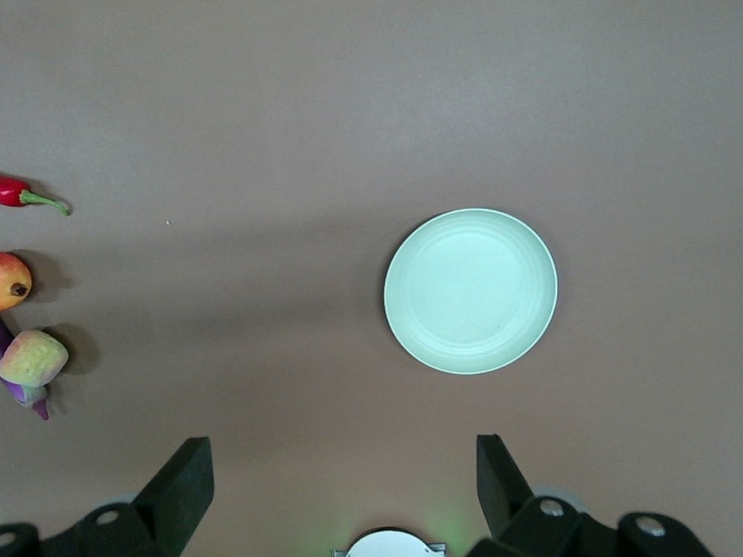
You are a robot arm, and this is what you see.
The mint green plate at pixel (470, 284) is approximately 224 mm in width.
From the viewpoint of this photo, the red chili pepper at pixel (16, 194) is 558 mm away.
